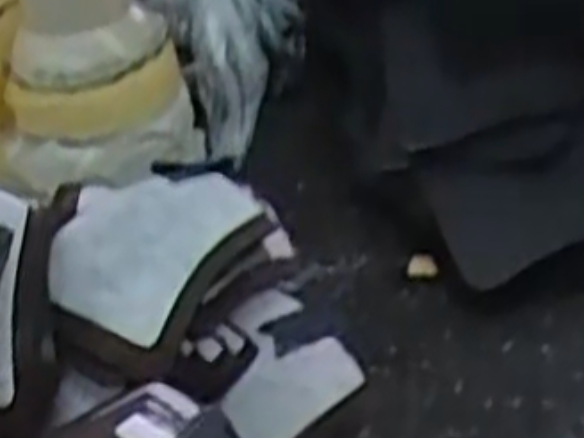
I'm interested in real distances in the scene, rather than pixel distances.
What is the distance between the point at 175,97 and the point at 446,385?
166mm

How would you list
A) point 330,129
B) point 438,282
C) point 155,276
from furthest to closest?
1. point 330,129
2. point 438,282
3. point 155,276

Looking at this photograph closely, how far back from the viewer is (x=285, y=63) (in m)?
0.599

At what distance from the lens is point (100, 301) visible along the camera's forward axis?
0.365 m

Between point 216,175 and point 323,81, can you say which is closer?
point 216,175

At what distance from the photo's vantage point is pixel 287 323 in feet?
1.330

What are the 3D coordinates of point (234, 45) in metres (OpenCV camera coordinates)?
(-0.027, -0.082, 0.576)

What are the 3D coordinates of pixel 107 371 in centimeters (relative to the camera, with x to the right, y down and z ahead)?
(-5.5, 4.5, 35.9)

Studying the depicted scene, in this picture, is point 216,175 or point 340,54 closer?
point 216,175

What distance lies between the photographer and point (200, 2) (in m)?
0.582

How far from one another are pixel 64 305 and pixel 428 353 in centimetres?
15.1

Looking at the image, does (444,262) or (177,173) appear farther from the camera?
(444,262)

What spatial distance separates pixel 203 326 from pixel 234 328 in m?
0.011

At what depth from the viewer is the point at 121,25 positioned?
1.612 ft

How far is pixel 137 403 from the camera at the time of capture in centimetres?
32.7

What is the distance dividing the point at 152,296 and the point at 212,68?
23.3 centimetres

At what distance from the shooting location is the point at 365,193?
0.524 meters

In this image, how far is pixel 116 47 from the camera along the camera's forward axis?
19.16 inches

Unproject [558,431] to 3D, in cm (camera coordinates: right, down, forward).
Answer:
(9.0, 7.2, 42.4)

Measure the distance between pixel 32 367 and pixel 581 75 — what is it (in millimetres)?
282

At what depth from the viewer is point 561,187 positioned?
506mm

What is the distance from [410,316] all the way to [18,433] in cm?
18.0

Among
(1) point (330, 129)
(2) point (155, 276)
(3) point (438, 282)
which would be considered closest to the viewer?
(2) point (155, 276)
